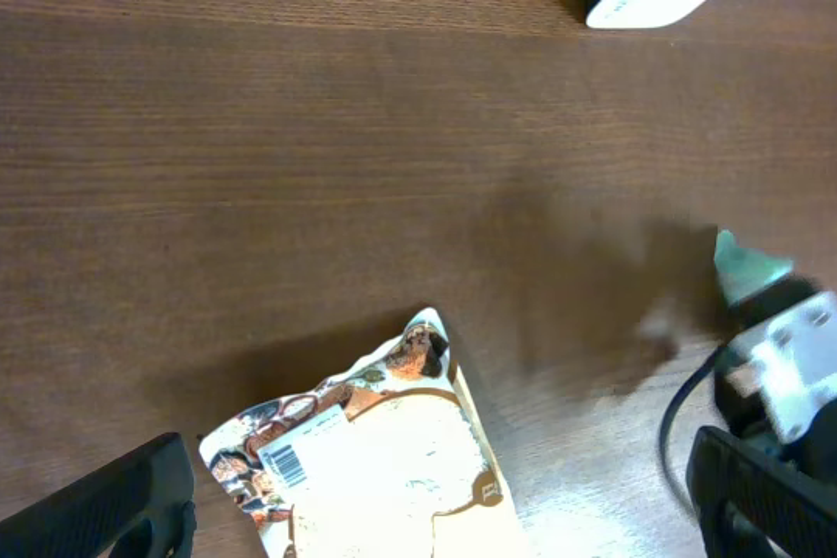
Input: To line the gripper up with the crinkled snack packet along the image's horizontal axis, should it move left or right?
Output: left
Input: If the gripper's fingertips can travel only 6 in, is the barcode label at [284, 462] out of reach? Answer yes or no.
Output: Yes.
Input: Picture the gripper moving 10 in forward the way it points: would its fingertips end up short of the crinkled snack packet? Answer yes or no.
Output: No.
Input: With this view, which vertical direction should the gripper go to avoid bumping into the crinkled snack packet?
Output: up
